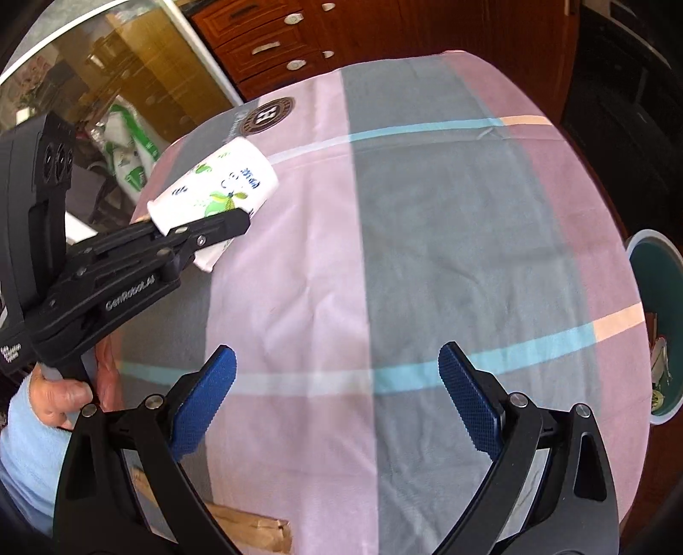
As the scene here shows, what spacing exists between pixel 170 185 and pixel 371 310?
1.133ft

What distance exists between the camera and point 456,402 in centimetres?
8.9

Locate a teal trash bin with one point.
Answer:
(658, 290)

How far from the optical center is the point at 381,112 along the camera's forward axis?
0.776 feet

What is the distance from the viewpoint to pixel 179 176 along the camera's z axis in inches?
12.38

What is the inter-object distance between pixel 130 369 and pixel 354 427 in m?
0.252

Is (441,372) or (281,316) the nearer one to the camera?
(441,372)

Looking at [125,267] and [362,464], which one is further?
[362,464]

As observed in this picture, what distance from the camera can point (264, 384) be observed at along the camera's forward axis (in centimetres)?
16.5

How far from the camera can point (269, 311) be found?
18.6cm

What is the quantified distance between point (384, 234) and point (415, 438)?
0.136 meters

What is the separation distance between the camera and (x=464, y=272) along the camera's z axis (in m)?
0.155

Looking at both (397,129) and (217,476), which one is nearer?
(217,476)

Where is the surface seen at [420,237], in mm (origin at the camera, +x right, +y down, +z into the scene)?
(57, -26, 173)

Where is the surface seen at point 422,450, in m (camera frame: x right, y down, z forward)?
(0.050, 0.102, 0.122)

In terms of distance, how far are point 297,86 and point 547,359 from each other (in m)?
0.431

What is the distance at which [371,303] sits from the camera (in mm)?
166

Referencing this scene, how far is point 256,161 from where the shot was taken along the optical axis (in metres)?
0.165
